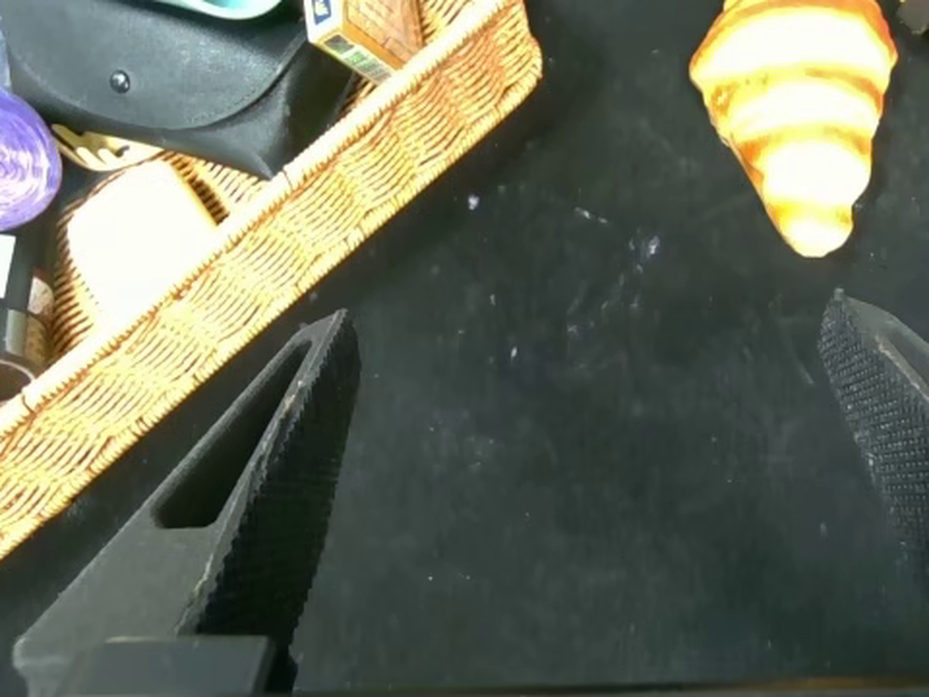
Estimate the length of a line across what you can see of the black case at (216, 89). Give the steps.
Physical span: about 16.5 cm
Opposite edges: (13, 80), (347, 95)
Apparent span = sqrt((347 - 13)^2 + (95 - 80)^2) = 334 px
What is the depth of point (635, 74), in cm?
31.5
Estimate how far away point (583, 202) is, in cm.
30.0
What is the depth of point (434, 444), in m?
0.279
